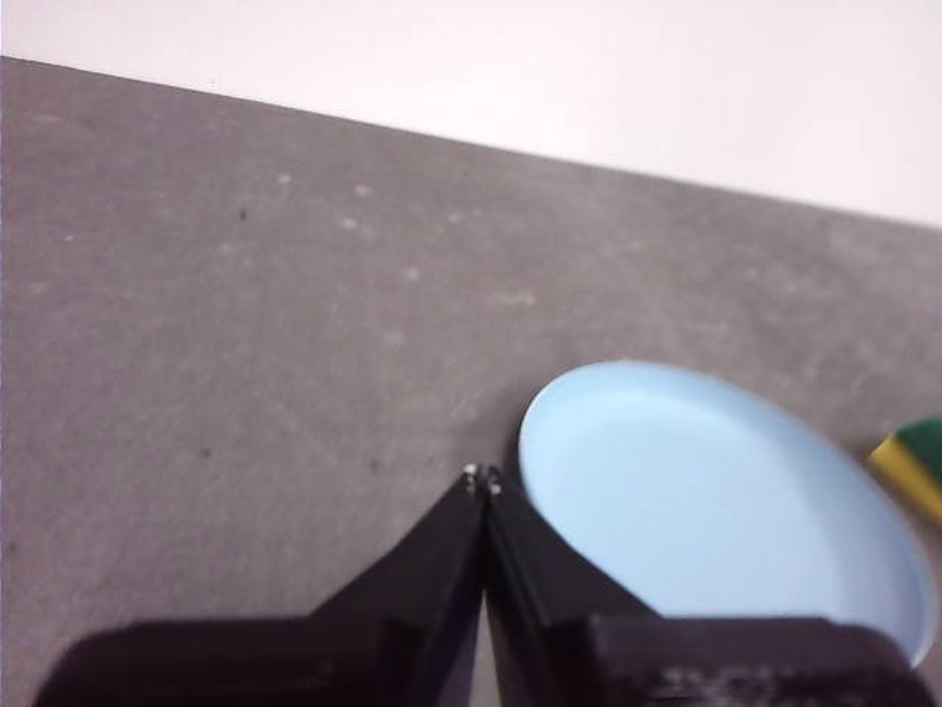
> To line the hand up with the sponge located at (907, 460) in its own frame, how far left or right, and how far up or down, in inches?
Right 10.1 in / down 5.1 in
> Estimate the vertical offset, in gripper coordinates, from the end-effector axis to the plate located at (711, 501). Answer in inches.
Down 4.8 in
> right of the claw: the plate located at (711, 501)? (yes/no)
Yes
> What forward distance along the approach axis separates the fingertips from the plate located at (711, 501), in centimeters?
About 18.3 cm
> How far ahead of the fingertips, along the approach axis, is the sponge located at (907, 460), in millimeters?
About 241 mm
